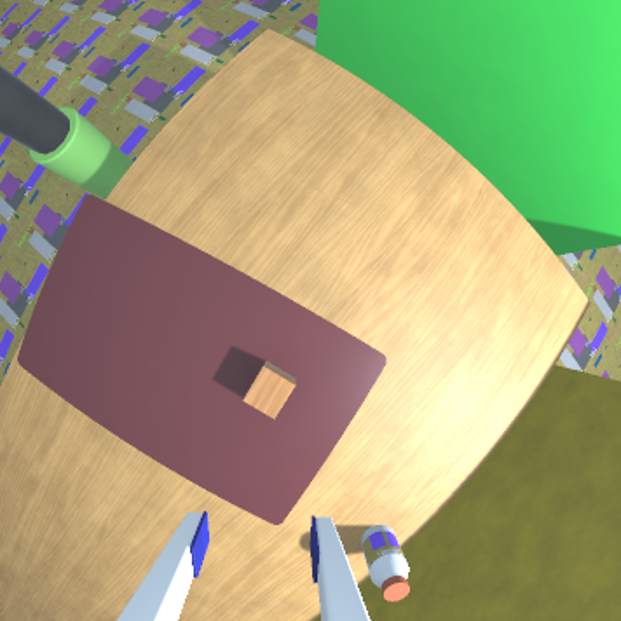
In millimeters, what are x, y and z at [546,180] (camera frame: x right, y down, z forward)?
(386, -222, 479)

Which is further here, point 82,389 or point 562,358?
point 562,358

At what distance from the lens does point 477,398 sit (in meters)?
0.409

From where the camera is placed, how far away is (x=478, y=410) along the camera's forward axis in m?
0.409

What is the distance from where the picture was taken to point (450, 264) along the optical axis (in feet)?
1.336

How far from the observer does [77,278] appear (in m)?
0.381

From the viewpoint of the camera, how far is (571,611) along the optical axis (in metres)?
0.273

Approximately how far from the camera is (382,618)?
536 mm

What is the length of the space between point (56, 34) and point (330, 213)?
1.757 metres

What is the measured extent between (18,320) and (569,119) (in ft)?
5.164

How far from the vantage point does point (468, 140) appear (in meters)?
0.550

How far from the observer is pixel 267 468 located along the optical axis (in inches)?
15.50

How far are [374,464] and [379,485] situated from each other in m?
0.031

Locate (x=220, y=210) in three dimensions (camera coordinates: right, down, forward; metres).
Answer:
(-0.100, -0.116, 0.393)

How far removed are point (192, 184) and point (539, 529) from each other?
2.396 feet

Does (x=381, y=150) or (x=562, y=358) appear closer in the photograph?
(x=381, y=150)
